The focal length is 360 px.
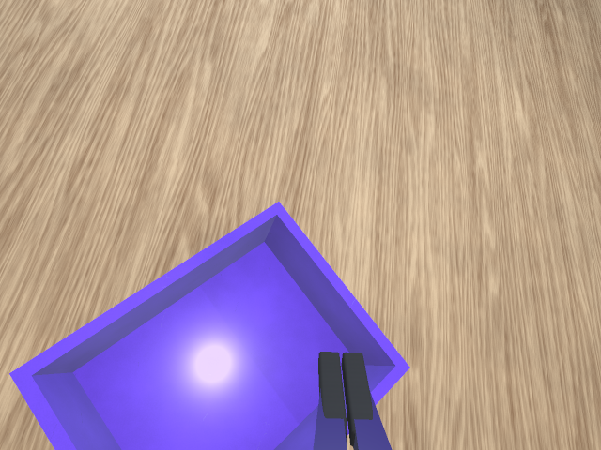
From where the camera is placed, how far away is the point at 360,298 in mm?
333

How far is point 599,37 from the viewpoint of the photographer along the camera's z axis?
59.7cm

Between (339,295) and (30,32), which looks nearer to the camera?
(339,295)

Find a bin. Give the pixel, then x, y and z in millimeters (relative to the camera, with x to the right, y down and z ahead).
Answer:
[210,352], at (-72, 102, 283)

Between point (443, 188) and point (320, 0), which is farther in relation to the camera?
point (320, 0)

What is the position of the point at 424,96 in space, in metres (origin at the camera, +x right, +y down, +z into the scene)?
(0.157, -0.163, 0.449)

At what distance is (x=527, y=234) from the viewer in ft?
1.340

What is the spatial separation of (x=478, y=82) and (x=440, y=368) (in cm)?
37.8

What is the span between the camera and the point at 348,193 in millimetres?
371

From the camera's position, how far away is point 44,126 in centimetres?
31.9

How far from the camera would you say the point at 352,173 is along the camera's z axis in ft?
1.249

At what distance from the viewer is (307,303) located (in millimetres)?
316

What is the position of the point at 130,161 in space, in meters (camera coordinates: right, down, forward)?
(-0.157, -0.058, 0.327)

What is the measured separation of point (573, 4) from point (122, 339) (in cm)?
84.4

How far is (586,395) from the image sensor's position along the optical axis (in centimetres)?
35.3

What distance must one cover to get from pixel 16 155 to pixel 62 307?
0.142 m

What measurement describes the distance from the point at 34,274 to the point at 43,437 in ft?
0.382
